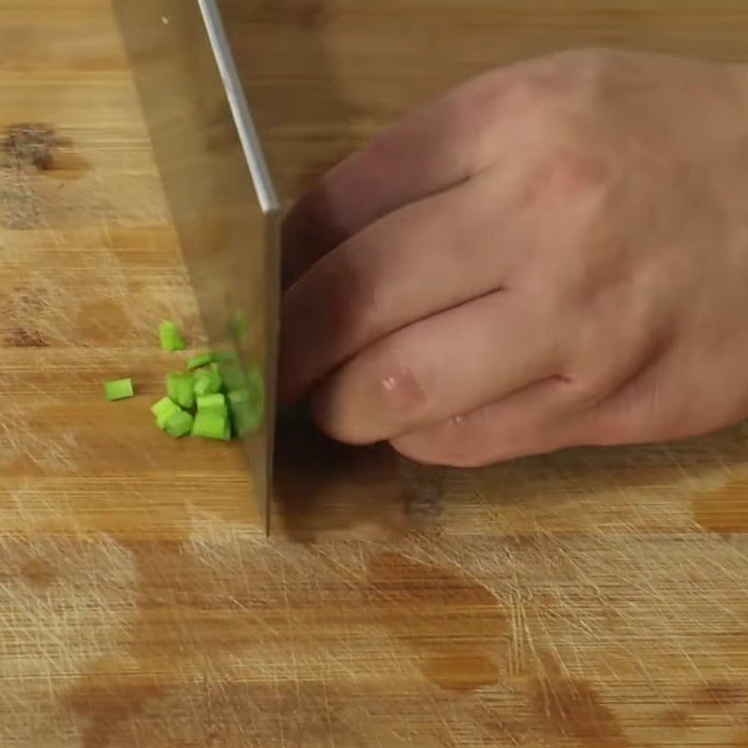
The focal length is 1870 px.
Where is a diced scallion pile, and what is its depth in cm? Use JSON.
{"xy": [203, 395], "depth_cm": 37.1}
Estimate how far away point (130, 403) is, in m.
0.37
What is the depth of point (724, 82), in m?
0.36
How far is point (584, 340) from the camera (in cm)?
33.8
